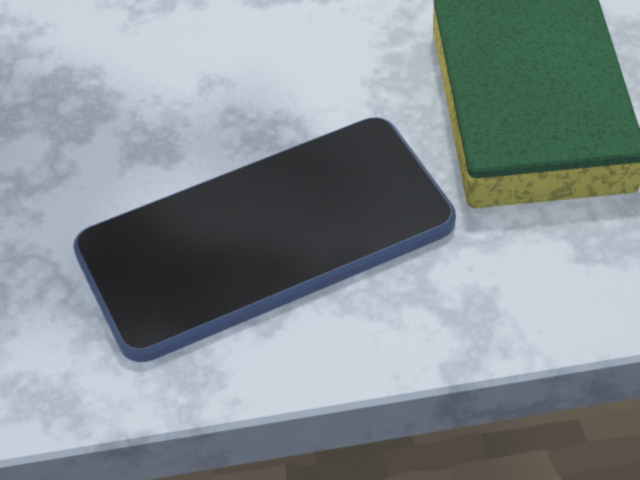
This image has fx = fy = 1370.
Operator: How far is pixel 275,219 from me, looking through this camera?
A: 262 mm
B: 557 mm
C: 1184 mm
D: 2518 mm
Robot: B
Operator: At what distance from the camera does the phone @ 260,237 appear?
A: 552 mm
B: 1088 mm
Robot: A
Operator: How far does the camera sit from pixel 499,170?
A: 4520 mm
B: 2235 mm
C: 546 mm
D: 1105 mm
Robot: C
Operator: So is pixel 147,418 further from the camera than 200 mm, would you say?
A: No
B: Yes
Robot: B
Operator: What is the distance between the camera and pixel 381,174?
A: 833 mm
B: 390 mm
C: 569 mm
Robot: C
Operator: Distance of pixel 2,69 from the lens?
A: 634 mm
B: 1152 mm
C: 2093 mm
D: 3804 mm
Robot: A
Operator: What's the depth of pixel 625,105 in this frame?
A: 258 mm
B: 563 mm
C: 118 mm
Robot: B
